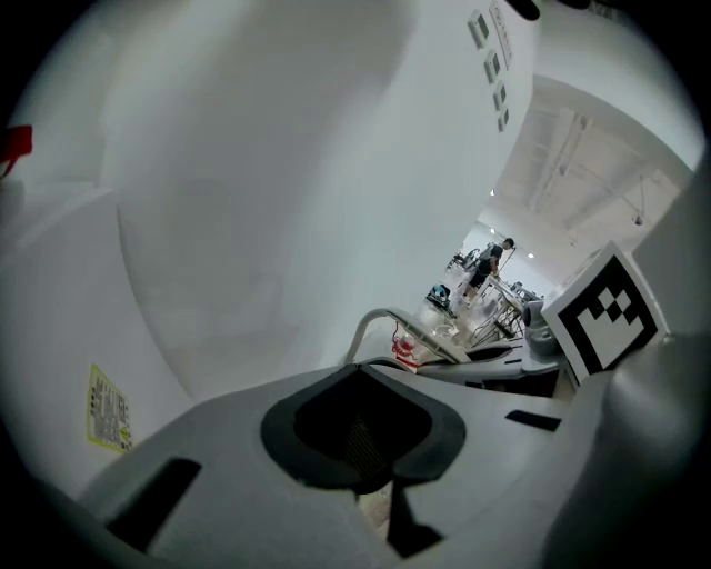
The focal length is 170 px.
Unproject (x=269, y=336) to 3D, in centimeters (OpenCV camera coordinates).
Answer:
(-19.7, 12.2, 36.1)

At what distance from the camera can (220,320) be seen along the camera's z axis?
24.8cm

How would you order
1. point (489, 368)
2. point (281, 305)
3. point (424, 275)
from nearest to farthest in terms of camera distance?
point (489, 368)
point (281, 305)
point (424, 275)

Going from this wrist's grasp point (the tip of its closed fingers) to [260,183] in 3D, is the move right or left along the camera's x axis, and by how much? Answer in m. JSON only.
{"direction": "left", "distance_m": 0.120}

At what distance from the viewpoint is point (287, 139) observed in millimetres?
152

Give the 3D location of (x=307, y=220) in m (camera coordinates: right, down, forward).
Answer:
(-0.071, -0.098, 0.244)

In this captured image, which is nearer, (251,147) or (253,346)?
(251,147)

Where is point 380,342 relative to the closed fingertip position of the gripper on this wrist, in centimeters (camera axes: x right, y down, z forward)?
(11.4, 21.5, 62.8)

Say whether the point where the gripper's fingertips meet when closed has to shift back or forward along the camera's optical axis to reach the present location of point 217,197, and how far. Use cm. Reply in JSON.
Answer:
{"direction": "forward", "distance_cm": 3.7}

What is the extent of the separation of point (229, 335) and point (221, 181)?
10.76 inches

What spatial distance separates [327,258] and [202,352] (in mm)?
320

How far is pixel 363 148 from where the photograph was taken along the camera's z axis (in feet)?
0.703

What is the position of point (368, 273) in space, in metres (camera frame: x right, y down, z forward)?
(0.039, -0.028, 0.451)

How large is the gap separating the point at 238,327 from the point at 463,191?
2.574 feet

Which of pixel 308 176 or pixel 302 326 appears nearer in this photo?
pixel 308 176

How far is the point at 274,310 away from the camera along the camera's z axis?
1.061 feet

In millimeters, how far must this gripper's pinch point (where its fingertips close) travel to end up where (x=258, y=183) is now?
220

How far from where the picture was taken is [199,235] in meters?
0.156

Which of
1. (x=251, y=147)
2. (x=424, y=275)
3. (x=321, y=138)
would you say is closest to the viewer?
(x=251, y=147)

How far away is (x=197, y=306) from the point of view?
203 millimetres

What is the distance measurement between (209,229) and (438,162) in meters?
0.472

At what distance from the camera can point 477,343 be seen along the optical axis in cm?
190.8

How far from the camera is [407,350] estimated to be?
23.04 inches

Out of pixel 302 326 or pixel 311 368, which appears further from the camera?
pixel 311 368

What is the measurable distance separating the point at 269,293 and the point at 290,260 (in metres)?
0.076

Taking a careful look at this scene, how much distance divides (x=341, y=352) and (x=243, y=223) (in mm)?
681

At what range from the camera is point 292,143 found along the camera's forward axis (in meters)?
0.160
